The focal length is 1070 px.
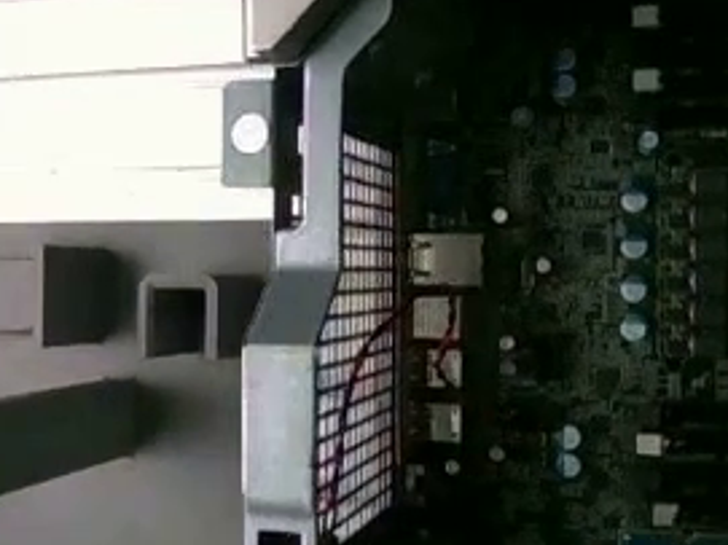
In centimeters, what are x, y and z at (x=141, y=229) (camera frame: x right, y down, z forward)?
(-8.0, -1.5, 38.1)

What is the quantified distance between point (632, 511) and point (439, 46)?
0.147 metres

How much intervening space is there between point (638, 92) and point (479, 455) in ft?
0.384

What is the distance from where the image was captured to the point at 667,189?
12.15 inches

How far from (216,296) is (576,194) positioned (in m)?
0.115

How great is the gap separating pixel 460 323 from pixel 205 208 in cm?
11.5

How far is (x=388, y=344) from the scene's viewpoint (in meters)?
0.290

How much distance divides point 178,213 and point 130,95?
0.159ft

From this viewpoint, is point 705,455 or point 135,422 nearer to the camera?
point 705,455

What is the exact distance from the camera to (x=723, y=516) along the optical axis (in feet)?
0.997

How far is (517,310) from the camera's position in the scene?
1.058ft

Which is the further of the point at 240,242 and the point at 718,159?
the point at 240,242

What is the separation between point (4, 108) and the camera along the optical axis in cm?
40.6

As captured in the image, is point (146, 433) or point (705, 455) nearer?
point (705, 455)

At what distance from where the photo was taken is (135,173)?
15.28 inches

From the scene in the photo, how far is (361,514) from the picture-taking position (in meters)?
0.271

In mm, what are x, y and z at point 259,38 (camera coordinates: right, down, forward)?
(-21, -47, 214)

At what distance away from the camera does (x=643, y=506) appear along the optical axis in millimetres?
312

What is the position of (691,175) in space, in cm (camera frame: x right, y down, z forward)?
(9.4, -2.8, 30.6)

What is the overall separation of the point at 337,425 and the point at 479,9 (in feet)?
0.452

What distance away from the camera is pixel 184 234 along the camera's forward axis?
1.228 ft
